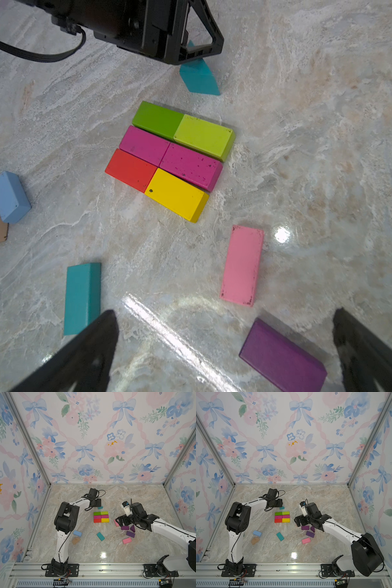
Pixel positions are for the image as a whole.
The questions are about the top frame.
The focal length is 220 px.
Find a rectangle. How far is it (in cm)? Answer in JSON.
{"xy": [173, 159], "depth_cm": 23.1}
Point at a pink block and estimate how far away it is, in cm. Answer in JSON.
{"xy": [242, 264], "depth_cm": 18.9}
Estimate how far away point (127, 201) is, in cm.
24.9
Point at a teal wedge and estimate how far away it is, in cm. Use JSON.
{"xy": [201, 79], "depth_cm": 24.2}
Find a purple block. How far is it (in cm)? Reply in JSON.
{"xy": [281, 360], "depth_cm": 16.7}
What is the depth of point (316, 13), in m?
0.250
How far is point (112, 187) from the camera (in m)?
0.258
